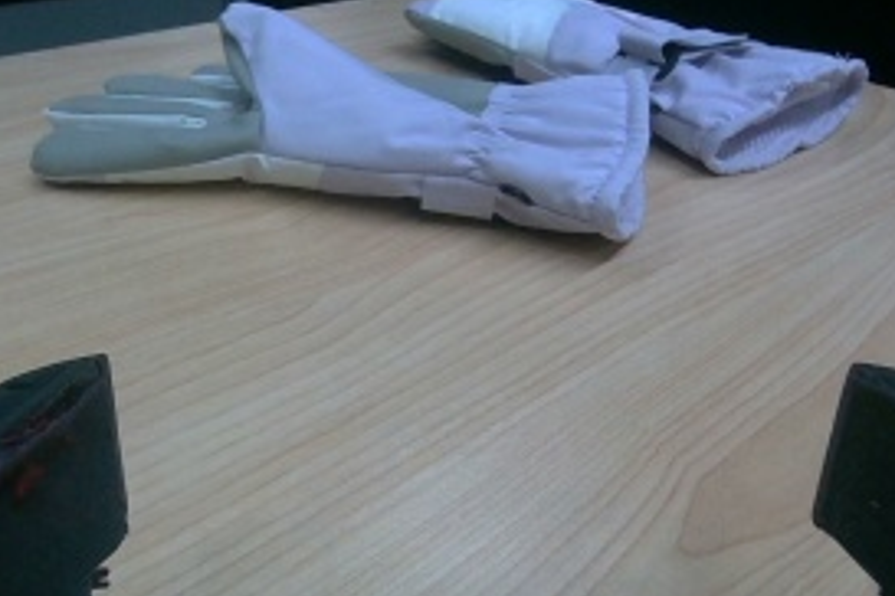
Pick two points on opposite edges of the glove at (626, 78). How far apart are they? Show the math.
Physical span ≈ 22.4 cm
Edges: (426, 33), (835, 127)
Span in pixels = √((835 − 426)² + (127 − 33)²) = 420 px
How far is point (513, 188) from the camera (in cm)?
24.8
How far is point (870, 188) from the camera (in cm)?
30.0
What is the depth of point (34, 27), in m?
0.748
